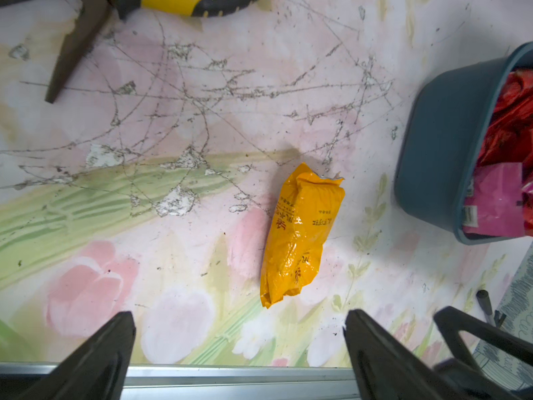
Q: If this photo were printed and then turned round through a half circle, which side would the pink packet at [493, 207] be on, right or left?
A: left
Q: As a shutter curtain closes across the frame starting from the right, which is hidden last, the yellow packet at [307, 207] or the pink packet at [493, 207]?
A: the yellow packet
